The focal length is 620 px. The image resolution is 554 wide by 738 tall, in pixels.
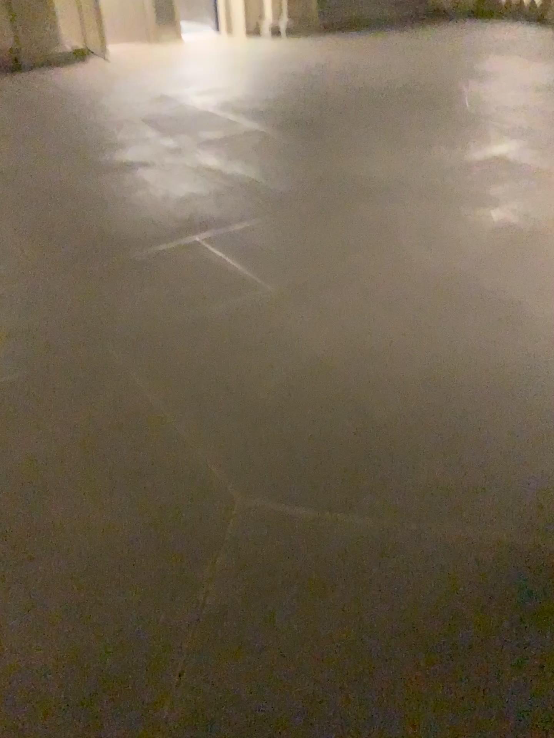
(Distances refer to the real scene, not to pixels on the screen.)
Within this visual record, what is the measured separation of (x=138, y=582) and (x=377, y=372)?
111cm

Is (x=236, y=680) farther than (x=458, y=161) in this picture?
No

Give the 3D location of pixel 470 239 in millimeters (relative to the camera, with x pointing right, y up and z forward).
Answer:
(987, 618, 3123)

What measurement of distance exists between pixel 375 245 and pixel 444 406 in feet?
4.25

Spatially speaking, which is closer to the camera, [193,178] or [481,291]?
[481,291]

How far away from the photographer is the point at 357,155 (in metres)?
4.39

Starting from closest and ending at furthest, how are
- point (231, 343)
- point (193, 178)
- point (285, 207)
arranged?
point (231, 343) < point (285, 207) < point (193, 178)

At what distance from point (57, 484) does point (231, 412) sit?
1.89ft

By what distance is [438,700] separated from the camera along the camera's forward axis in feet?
4.08

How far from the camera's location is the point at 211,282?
282cm

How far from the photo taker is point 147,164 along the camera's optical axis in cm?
439

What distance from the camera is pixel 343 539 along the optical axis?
1.59 m

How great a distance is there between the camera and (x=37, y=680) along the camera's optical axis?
1310 millimetres

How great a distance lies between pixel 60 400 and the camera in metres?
2.13

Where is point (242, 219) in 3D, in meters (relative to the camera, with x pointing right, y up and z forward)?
(-0.19, 0.79, 3.44)

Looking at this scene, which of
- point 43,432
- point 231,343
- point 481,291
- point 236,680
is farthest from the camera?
point 481,291

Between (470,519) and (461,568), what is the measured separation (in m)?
0.17

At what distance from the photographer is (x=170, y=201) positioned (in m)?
3.72

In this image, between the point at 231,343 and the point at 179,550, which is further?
the point at 231,343

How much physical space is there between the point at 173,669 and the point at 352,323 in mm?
1515

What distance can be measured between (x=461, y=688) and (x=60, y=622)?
89cm

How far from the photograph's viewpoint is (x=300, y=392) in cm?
212

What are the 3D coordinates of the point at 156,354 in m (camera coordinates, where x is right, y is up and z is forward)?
(-0.46, 0.02, 2.35)
